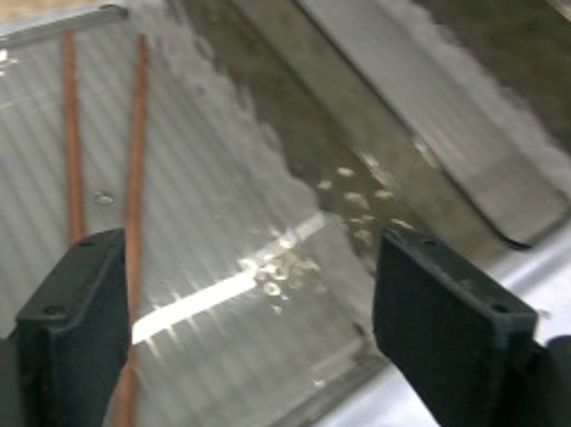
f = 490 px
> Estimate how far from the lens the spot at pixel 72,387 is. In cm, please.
6.6cm
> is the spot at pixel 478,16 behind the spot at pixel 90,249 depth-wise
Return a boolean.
True
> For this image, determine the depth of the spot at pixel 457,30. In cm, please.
34.1cm
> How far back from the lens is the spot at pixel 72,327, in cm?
6.5cm
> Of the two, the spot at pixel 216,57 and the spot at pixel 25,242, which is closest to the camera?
The spot at pixel 25,242
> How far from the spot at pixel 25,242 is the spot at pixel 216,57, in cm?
13.0cm
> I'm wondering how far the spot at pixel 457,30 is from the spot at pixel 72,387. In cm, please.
34.2cm
